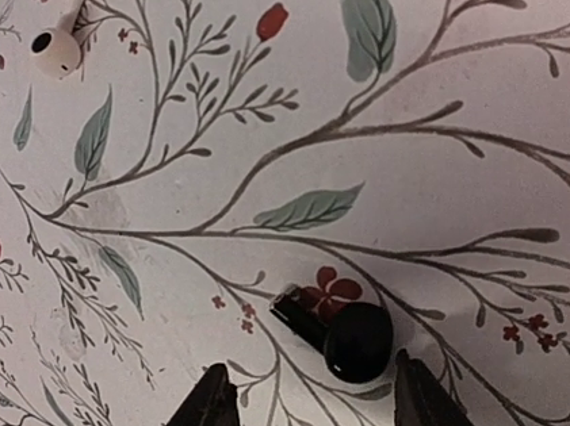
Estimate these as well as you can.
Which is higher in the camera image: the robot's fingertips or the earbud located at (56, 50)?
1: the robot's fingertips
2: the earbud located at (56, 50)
2
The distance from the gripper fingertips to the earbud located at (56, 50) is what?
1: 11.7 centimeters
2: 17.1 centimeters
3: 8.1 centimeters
1
